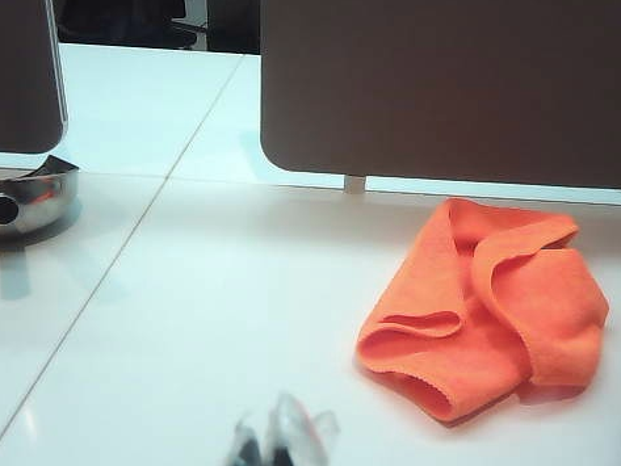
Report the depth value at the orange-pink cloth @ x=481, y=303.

16 in

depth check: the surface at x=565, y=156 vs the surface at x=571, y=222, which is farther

The surface at x=565, y=156

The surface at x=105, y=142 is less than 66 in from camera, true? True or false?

True

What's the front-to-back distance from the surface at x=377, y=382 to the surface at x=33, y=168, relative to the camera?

11 in

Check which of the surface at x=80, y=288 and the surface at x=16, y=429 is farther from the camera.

The surface at x=80, y=288

